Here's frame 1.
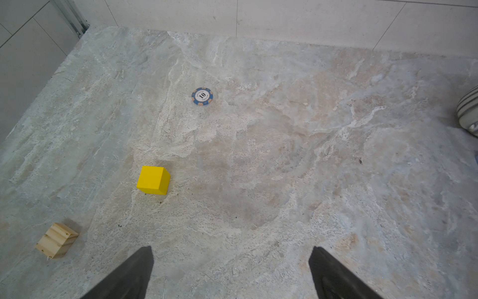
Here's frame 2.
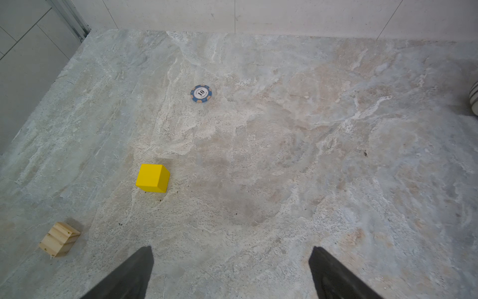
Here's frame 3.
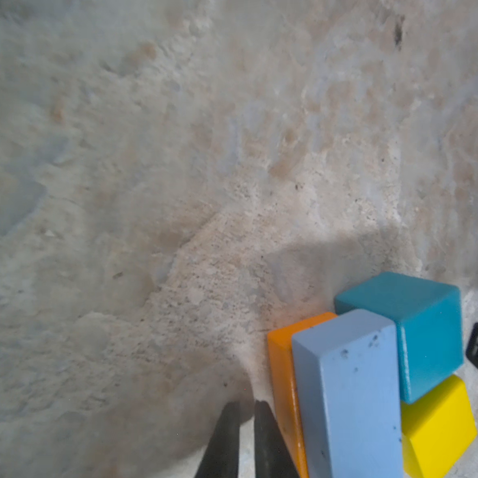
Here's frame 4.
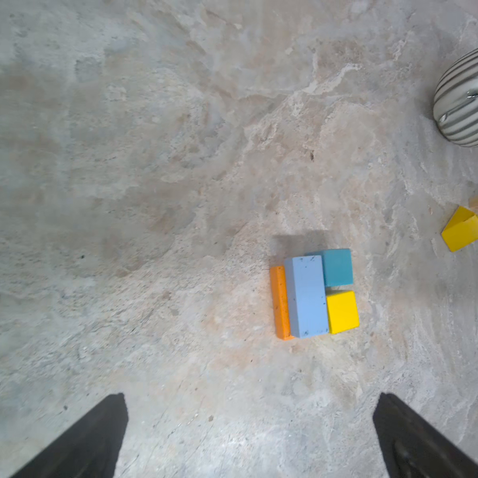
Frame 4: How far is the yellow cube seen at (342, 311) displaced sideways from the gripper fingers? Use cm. right by 8.1
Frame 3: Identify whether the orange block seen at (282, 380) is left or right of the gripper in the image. right
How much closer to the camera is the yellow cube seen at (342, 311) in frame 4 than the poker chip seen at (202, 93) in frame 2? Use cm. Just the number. 8.8
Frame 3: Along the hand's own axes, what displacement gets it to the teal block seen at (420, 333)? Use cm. right by 5.6, up by 2.9, forward by 0.5
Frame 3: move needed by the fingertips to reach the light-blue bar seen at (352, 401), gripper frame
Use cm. right by 3.1, up by 1.9, back by 0.9
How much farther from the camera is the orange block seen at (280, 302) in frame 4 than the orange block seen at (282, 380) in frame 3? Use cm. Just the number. 13.4
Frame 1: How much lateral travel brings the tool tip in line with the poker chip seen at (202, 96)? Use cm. left by 5.0
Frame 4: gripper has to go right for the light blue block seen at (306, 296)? yes
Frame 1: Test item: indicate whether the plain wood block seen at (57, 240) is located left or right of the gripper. left
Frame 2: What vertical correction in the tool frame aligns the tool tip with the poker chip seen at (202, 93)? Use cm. up by 5.0
